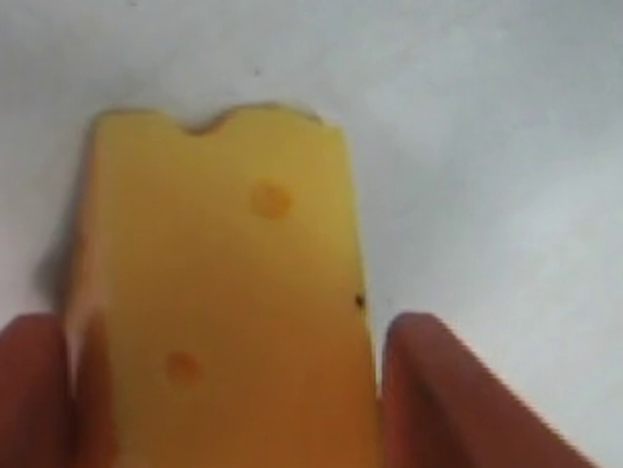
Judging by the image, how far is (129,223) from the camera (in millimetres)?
109

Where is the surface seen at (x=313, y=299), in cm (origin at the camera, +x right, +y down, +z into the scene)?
(0.0, 0.7, 11.4)

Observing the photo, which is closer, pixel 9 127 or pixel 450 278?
pixel 9 127

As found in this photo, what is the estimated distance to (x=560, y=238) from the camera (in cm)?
15.8

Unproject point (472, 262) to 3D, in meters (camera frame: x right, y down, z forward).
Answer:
(0.024, 0.004, 0.153)

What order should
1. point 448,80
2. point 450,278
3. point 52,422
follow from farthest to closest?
1. point 450,278
2. point 448,80
3. point 52,422

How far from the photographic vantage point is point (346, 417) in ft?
0.368

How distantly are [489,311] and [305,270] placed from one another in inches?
2.12

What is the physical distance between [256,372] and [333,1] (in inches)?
1.73

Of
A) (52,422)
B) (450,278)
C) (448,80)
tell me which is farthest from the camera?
(450,278)

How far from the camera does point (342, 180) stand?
0.120 meters

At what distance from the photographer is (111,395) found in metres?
0.105

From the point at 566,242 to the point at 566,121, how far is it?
2.2 centimetres

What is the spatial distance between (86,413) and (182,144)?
0.104ft

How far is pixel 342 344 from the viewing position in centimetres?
11.4

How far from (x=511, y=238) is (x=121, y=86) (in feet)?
0.222

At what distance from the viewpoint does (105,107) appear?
0.113 metres

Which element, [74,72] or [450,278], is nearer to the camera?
[74,72]

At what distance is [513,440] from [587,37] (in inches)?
2.62

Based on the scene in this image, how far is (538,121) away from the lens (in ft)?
0.467

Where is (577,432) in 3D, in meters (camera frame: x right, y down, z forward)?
(0.046, 0.034, 0.187)

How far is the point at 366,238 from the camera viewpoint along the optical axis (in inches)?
5.57
